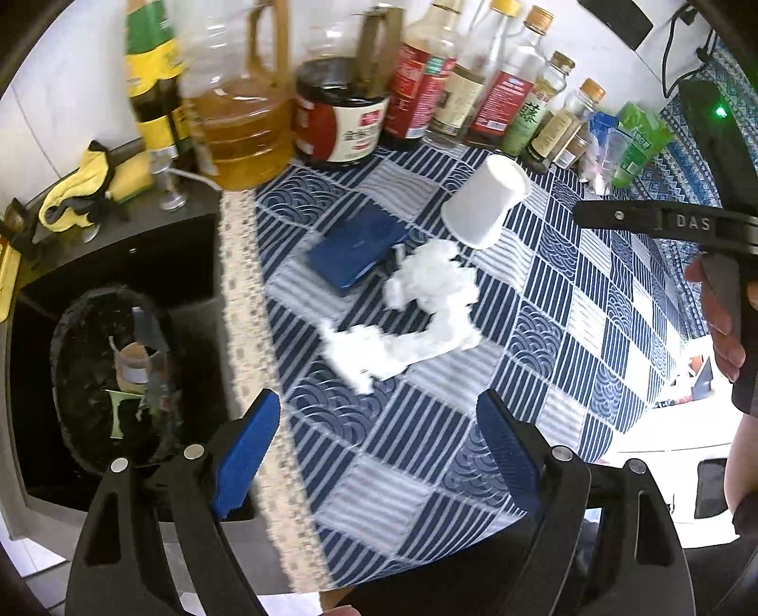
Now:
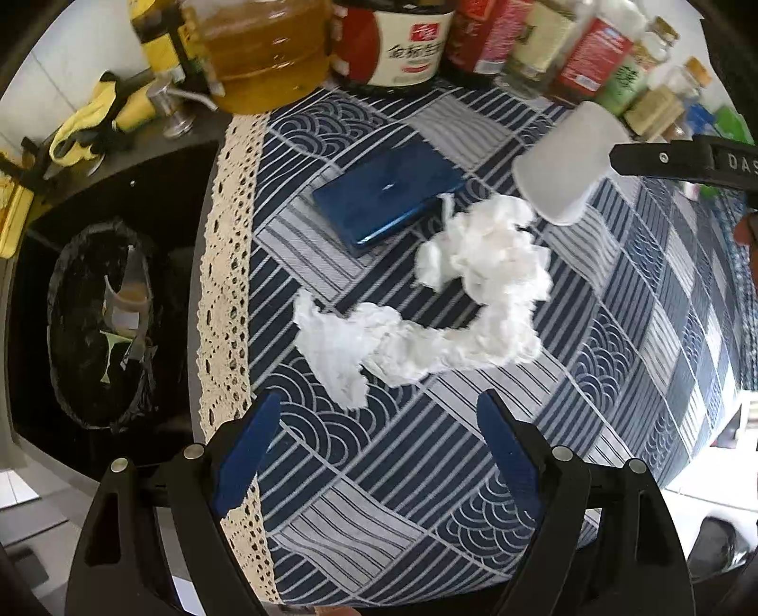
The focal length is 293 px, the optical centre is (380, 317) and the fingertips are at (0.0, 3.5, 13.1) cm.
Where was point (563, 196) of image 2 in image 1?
[482, 227]
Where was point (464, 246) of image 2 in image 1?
[414, 278]
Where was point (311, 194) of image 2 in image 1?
[302, 255]
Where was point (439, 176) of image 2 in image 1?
[390, 231]
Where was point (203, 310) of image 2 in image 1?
[234, 349]
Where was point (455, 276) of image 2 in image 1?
[412, 298]
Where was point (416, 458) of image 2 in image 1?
[411, 430]
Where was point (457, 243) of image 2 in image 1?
[409, 276]
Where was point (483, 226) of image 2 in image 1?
[426, 262]
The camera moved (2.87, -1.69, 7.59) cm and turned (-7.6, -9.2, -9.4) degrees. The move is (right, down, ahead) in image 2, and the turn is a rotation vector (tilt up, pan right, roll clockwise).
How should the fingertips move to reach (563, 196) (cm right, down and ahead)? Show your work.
Same point in image 1: (482, 227)
Lens distortion: too large to triangulate
Estimated depth ≈ 17.1 cm
Right of the camera ≈ 13.4 cm
Down from the camera ≈ -8.8 cm
Offset = (right, down, depth) - fingertips = (13.4, -8.8, 17.1) - (0.0, 3.5, 13.1) = (13.4, -12.3, 4.0) cm
Between the fingers? no
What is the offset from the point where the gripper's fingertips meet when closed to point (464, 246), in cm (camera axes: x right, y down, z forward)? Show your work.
Same point in image 1: (414, 278)
Lens distortion: too large to triangulate
Estimated depth ≈ 15.4 cm
Right of the camera ≈ 4.6 cm
Down from the camera ≈ -3.9 cm
Offset = (right, down, depth) - fingertips = (4.6, -3.9, 15.4) - (0.0, 3.5, 13.1) = (4.6, -7.4, 2.3) cm
Between the fingers? no
